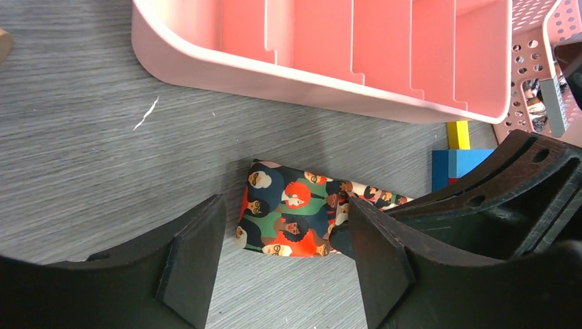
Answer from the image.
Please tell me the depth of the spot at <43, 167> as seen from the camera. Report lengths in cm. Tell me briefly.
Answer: The range from the camera to the spot at <43, 167> is 15.5 centimetres.
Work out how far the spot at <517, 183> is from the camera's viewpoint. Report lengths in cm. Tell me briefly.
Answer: The spot at <517, 183> sits 13.0 centimetres from the camera.
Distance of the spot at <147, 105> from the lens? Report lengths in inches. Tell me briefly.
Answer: Seen from the camera, the spot at <147, 105> lies at a depth of 7.2 inches.
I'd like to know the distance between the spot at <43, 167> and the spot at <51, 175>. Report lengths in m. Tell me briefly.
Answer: Measured in 3D, the distance from the spot at <43, 167> to the spot at <51, 175> is 0.005 metres.
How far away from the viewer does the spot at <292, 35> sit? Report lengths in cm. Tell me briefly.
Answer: From where the picture was taken, the spot at <292, 35> is about 23.7 centimetres away.
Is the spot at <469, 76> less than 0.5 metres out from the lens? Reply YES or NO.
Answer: YES.
